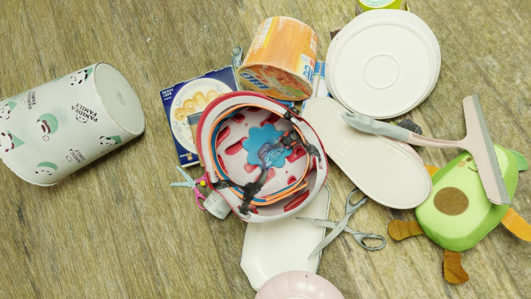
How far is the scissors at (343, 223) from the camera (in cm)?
71.9
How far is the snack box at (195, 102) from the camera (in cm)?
83.5
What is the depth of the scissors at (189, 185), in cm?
86.4
